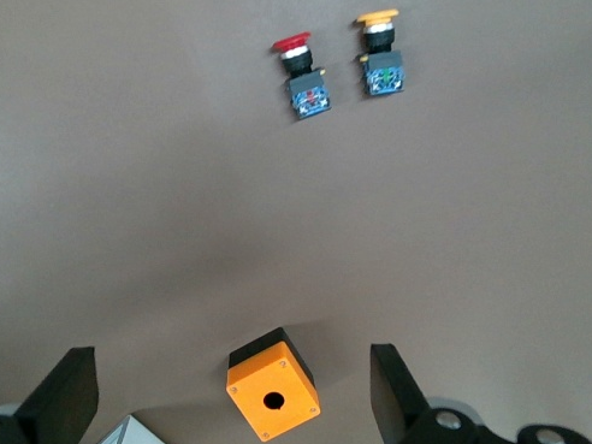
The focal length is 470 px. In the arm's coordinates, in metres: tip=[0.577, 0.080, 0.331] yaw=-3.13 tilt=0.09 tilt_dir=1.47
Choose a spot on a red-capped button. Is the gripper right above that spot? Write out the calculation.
Red-capped button: pixel (300, 39)
Where the gripper would land: (253, 177)
Offset right in the picture ~ 0.048 m
Offset up in the picture ~ 0.137 m
Picture right, in the arm's axes = (cos(yaw), sin(yaw)) = (cos(-3.13), sin(-3.13)) = (-1.000, -0.012)
Picture up, in the arm's axes = (-sin(yaw), cos(yaw)) = (0.012, -1.000)
Move = offset right * picture right + offset up * picture up = 0.048 * (-1.000, -0.012) + 0.137 * (0.012, -1.000) = (-0.046, -0.138) m
Target = tip + move = (0.577, 0.080) + (-0.046, -0.138) = (0.531, -0.058) m
Distance to move = sqrt((-0.046)**2 + (-0.138)**2) = 0.145 m
Lined up (within 0.02 m)? 0.145 >= 0.02, so no
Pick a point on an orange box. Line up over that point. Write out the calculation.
Orange box: pixel (270, 384)
Where the gripper would land: (253, 177)
Offset right in the picture ~ 0.015 m
Offset up in the picture ~ -0.205 m
Picture right, in the arm's axes = (cos(yaw), sin(yaw)) = (cos(-3.13), sin(-3.13)) = (-1.000, -0.012)
Picture up, in the arm's axes = (-sin(yaw), cos(yaw)) = (0.012, -1.000)
Move = offset right * picture right + offset up * picture up = 0.015 * (-1.000, -0.012) + (-0.205) * (0.012, -1.000) = (-0.017, 0.205) m
Target = tip + move = (0.577, 0.080) + (-0.017, 0.205) = (0.560, 0.285) m
Distance to move = sqrt((-0.017)**2 + 0.205**2) = 0.206 m
Lined up to begin with (within 0.02 m)? 0.206 >= 0.02, so no
